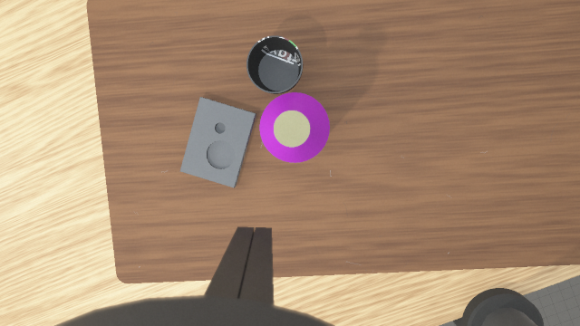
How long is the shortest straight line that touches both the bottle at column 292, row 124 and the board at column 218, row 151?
2.0cm
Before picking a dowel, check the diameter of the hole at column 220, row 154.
3.5cm
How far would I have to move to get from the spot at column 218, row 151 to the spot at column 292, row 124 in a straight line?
18.7cm
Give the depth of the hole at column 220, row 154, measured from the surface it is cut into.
0.5cm
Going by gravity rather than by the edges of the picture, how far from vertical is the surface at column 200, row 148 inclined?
90°
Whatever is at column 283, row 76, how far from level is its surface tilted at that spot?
0°
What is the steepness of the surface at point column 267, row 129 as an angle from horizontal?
58°
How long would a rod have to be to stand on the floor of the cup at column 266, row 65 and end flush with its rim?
5.1cm
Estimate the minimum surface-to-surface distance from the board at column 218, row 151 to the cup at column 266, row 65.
3.0cm
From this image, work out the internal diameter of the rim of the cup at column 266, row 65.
5.8cm
